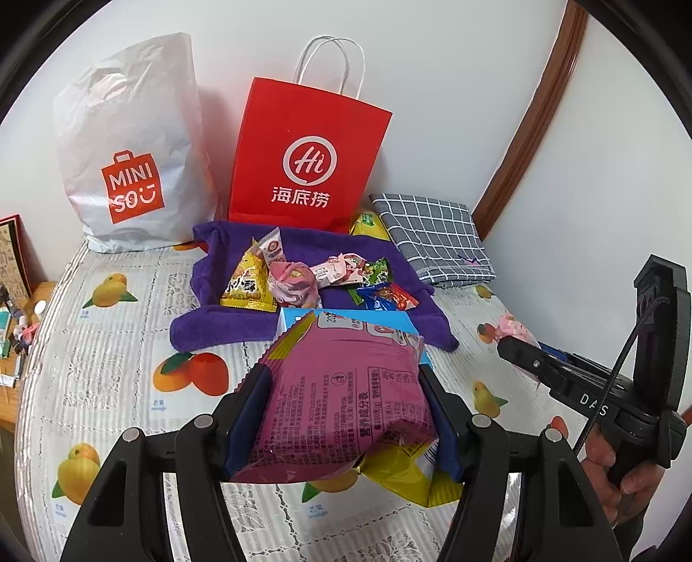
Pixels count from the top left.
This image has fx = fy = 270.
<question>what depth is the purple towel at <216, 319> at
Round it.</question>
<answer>25 cm</answer>
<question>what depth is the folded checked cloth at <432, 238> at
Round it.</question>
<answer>57 cm</answer>
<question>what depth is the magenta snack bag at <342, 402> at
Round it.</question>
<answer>9 cm</answer>
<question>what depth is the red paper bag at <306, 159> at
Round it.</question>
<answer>37 cm</answer>
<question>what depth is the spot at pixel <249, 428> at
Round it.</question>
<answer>8 cm</answer>
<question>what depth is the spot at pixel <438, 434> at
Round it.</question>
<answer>8 cm</answer>
